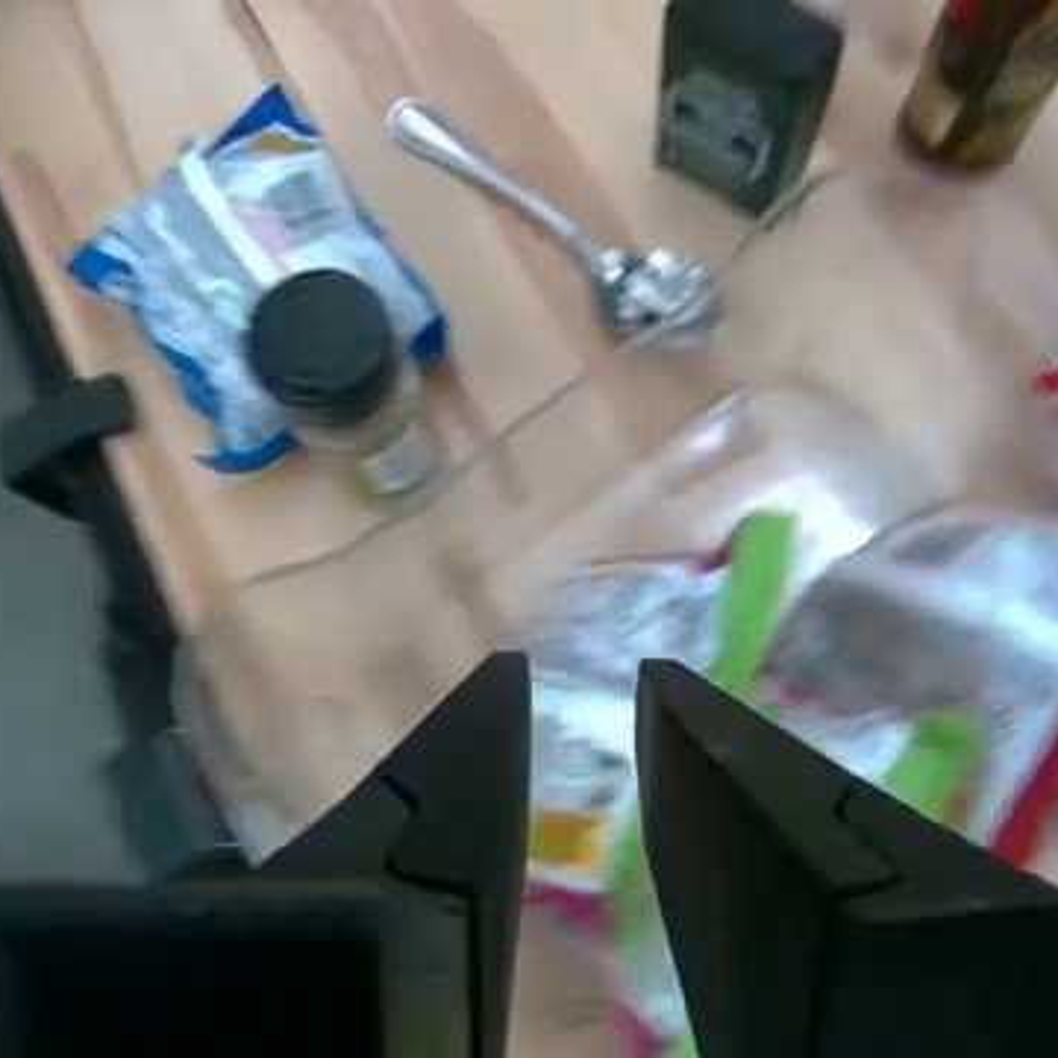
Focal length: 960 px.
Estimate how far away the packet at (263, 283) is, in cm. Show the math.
Real size ≈ 9.5 cm
Endpoints: (163, 354), (365, 212)
Apparent size = √((365 - 163)² + (354 - 212)²) = 247 px
Distance from the camera = focal length × real size / apparent size = 960 × 9.5 / 247 = 36.9 cm
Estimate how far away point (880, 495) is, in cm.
35.2
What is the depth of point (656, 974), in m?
0.207
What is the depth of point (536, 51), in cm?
42.4
